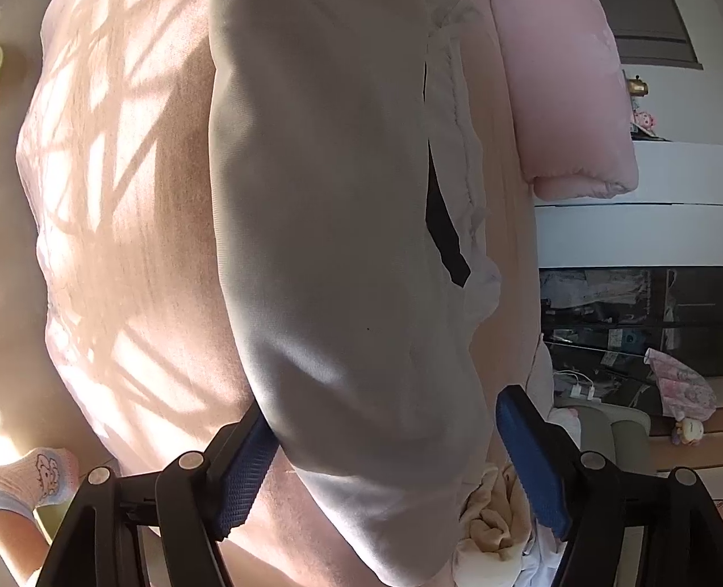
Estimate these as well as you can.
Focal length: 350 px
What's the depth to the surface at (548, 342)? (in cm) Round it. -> 213 centimeters
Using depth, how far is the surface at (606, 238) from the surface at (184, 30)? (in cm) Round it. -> 228 centimeters
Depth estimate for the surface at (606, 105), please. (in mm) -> 702 millimeters
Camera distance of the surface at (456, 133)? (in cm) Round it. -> 29 centimeters
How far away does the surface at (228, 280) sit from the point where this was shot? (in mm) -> 81 millimeters
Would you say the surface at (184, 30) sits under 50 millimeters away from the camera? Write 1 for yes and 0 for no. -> 0
